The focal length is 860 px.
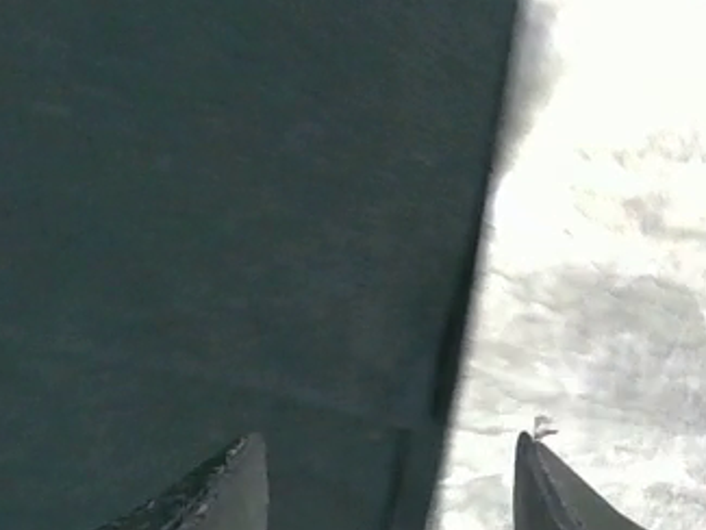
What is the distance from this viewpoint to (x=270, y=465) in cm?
21.1

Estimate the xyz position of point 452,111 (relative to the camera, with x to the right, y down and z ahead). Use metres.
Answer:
(0.022, -0.032, 0.186)

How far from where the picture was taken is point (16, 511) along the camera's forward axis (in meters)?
0.228

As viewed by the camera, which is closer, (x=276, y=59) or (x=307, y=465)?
(x=276, y=59)

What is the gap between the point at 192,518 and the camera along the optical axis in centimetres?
10.4

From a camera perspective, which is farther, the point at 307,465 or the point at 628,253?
the point at 307,465

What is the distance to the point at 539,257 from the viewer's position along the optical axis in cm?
19.1

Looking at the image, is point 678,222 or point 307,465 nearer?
point 678,222

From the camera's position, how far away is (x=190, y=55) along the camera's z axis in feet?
0.631

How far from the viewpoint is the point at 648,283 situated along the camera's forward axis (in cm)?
18.7

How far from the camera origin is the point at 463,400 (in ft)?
0.660

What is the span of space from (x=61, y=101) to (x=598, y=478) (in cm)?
15.1

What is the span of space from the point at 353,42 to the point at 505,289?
6.3cm

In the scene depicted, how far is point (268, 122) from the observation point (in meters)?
0.192

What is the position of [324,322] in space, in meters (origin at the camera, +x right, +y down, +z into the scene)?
(-0.006, 0.014, 0.201)

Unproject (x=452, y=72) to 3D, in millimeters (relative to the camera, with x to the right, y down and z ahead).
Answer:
(21, -40, 184)

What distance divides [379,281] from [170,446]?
0.069 metres

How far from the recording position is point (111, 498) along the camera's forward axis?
221 mm

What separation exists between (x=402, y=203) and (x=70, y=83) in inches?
3.09

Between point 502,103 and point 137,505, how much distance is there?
13.5 centimetres

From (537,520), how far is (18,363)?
0.495 ft
